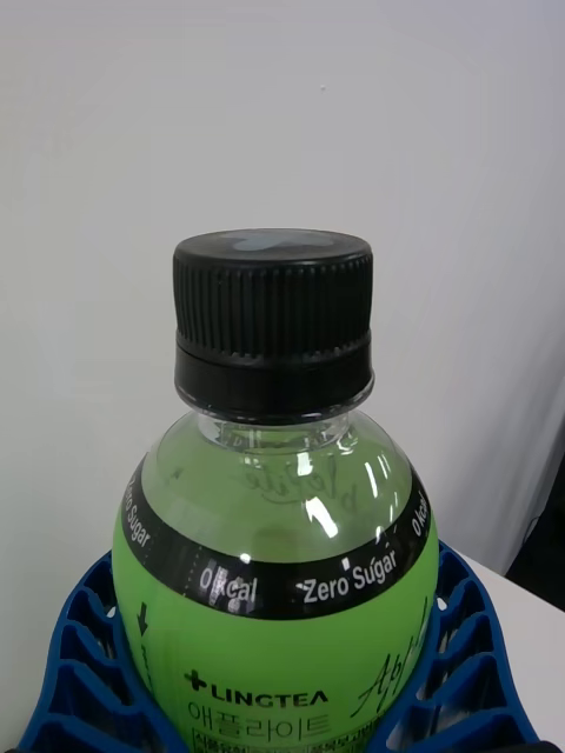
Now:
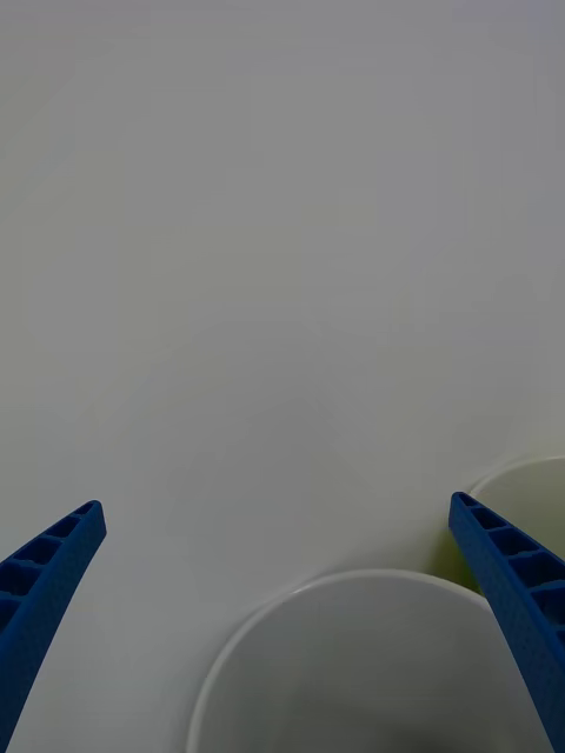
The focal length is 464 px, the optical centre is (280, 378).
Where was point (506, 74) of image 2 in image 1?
[165, 35]
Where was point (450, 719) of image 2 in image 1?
out of view
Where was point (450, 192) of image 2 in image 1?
[28, 227]
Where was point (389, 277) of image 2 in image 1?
out of view
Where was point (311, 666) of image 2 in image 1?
out of view
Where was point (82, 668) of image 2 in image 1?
out of view
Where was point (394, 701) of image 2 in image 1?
out of view
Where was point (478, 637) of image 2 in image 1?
out of view
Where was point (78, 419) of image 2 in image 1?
out of view
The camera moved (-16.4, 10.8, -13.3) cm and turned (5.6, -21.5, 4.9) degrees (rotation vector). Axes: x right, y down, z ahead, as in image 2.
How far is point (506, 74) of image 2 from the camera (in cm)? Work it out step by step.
Match in image 1: (165, 35)
Lens distortion: small
Without the rotation = (165, 35) rotated by (-5.6, 21.5, -4.9) degrees = (319, 112)
Parallax in x = 319 − 506 = -187 px
Pixels from centre = 319 − 280 = 39 px
Depth = (focal length × move right − pixels from centre × move ahead) ÷ parallax = (464 × (-16.4) − 39 × (-13.3)) ÷ (-187) = (-7609.6 − (-518.7)) ÷ (-187) = -7090.9 ÷ (-187) = 37.9 cm
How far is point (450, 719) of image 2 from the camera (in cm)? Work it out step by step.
Match in image 1: out of view, so can't triangulate
Depth by eye ≈ 32.9 cm
